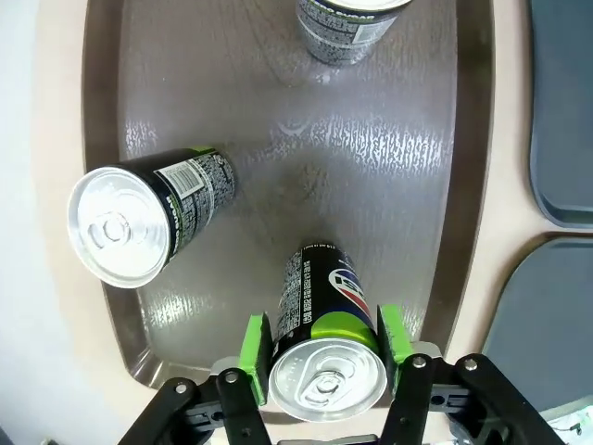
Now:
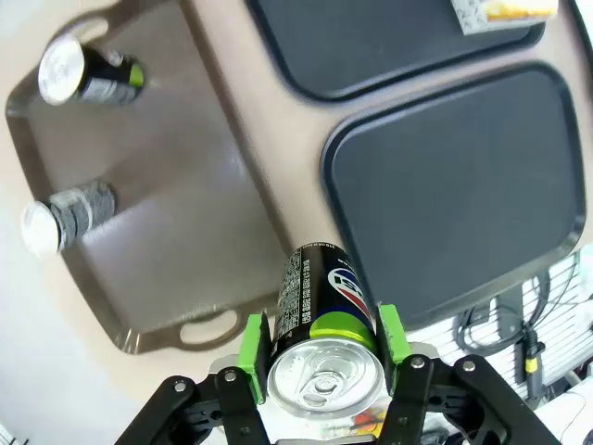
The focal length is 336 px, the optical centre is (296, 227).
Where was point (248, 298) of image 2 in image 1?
hidden
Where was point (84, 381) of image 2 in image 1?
[47, 366]
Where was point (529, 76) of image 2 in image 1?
out of view
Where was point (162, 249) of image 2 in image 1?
[265, 288]
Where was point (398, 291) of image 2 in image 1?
hidden
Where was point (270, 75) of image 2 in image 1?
[516, 146]
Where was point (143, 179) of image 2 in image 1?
[292, 184]
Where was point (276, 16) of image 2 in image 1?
[549, 85]
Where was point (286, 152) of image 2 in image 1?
[485, 242]
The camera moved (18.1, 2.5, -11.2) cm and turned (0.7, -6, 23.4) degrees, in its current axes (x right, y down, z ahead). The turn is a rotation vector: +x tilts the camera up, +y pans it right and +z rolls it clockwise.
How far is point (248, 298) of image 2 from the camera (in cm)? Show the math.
In image 1: hidden, so can't triangulate
Depth by eye ≈ 39.2 cm
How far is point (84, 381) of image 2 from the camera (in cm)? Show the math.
In image 1: (47, 366)
Lens distortion: too large to triangulate
Depth by eye ≈ 46.5 cm
